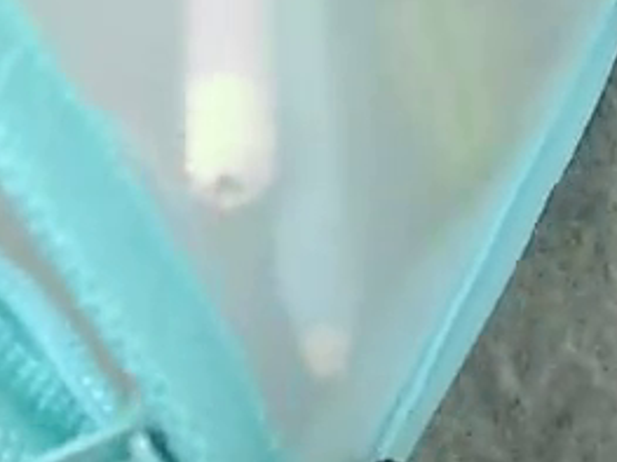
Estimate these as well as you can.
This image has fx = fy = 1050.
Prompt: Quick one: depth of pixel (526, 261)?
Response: 242 millimetres

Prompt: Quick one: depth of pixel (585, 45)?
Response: 245 millimetres

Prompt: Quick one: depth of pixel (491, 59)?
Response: 240 millimetres

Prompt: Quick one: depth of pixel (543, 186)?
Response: 232 millimetres

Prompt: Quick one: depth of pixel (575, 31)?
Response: 246 millimetres

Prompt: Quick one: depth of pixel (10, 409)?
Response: 96 millimetres

